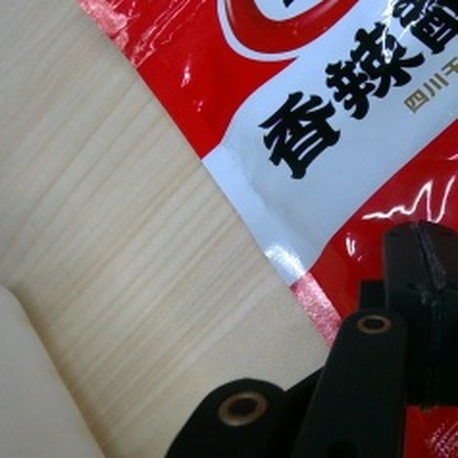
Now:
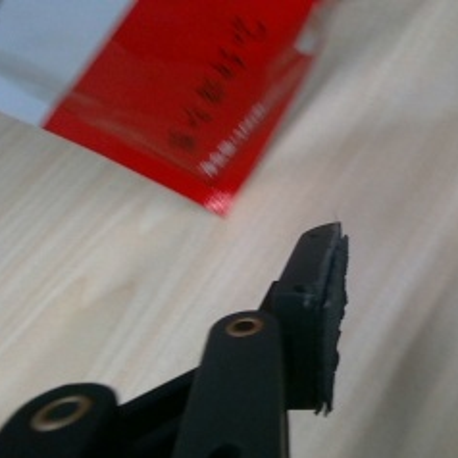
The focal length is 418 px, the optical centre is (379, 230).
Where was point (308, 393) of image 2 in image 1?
on the gripper
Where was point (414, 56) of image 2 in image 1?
out of view
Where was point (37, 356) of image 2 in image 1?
[242, 371]
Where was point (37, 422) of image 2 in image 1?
on the gripper
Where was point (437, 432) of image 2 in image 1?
out of view
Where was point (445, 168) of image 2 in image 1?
out of view
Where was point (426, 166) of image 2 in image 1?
out of view
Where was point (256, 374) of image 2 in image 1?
on the gripper
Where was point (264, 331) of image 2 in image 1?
on the gripper
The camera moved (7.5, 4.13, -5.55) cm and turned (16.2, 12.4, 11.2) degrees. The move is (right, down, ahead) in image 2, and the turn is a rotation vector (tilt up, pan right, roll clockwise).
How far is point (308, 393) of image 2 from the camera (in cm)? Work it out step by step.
Same point in image 1: it moves with the camera, so can't triangulate
Depth ≈ 7.5 cm
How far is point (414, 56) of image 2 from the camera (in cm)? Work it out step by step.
Same point in image 1: out of view, so can't triangulate
Depth ≈ 19.5 cm
